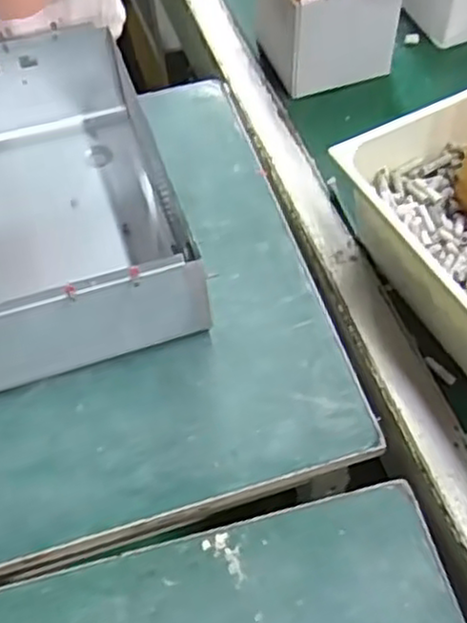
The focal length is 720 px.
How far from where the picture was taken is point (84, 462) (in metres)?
0.60

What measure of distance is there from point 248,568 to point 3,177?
0.49 metres

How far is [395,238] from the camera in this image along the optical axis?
0.60 m

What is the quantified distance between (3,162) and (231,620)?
541 mm

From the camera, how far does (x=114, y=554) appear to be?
562 mm

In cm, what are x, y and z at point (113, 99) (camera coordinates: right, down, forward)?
(-13.1, -23.3, 82.9)

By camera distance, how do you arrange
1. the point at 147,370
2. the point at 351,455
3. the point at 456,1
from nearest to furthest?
the point at 351,455
the point at 147,370
the point at 456,1

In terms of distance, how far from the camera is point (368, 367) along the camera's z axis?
25.13 inches

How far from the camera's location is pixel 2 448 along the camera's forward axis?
0.61m

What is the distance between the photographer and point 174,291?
23.02 inches

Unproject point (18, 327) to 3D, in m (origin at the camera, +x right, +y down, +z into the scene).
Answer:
(-0.164, 0.013, 0.570)

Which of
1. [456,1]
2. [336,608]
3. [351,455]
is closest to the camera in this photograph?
[336,608]

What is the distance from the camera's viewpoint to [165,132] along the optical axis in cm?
82.6

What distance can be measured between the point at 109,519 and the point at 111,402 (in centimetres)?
10.2

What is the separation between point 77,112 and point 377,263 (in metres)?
0.38

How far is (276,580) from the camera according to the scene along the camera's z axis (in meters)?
0.54

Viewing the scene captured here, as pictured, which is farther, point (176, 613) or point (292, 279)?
point (292, 279)

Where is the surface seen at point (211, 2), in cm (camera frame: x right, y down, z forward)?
(-2.7, -39.4, 96.0)

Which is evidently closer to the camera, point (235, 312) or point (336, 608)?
point (336, 608)

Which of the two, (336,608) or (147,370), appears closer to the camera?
(336,608)

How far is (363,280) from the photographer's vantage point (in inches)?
27.04

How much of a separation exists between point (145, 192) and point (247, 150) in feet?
0.40

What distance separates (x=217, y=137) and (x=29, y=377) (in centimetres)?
35.1
